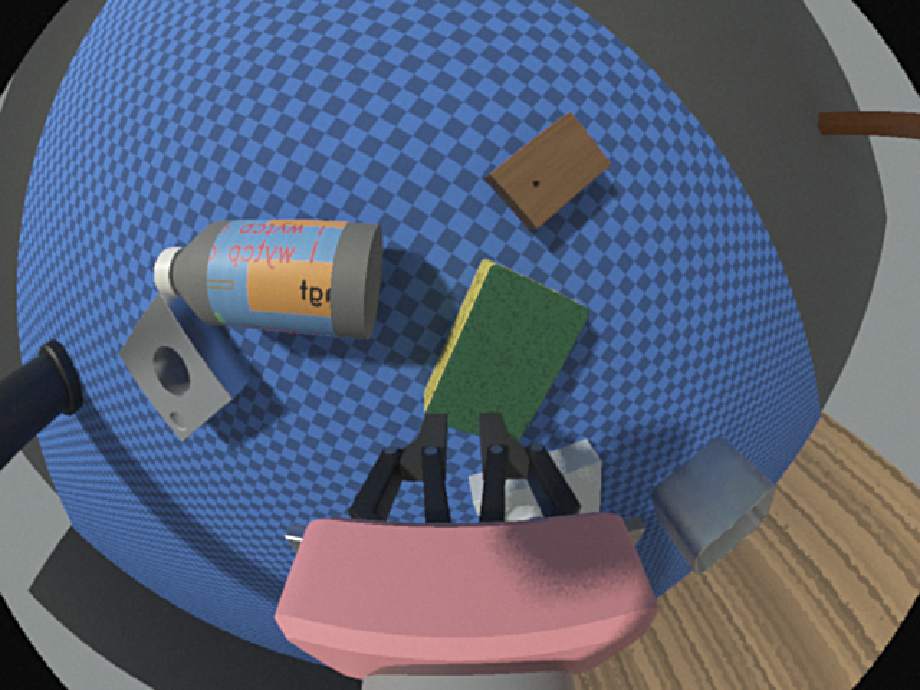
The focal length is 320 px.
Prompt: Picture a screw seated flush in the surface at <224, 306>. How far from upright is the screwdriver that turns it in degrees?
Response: About 24 deg

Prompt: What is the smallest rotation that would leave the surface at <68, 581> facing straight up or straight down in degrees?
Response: About 90 deg

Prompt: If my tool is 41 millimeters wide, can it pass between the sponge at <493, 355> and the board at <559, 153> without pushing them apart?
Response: No

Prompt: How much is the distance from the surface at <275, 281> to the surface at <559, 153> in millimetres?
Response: About 159 millimeters

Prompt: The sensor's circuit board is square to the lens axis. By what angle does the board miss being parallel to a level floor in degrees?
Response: About 22 deg

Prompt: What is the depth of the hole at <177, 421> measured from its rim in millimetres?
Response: About 4 millimeters

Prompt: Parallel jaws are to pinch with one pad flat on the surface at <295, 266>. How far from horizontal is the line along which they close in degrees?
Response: About 72 deg

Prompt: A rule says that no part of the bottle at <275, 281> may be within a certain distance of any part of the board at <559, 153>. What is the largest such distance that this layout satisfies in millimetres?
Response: About 63 millimeters

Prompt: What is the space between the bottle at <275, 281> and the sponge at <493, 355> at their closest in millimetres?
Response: About 44 millimeters

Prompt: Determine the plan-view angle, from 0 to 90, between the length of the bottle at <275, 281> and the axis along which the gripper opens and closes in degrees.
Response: About 9 deg

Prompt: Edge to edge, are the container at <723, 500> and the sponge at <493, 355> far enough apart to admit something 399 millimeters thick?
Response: No

